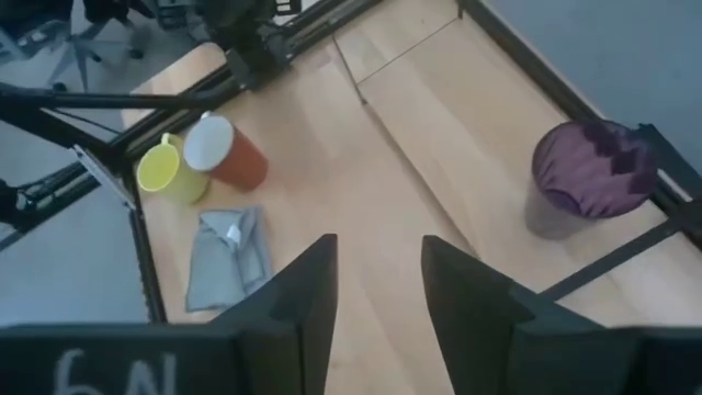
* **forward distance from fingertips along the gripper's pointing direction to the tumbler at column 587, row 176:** 183 mm
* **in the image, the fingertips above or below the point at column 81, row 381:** above
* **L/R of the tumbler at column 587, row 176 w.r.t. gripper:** right
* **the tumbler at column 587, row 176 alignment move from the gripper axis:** right: 186 mm, down: 29 mm
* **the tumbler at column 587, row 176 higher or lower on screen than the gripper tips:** higher
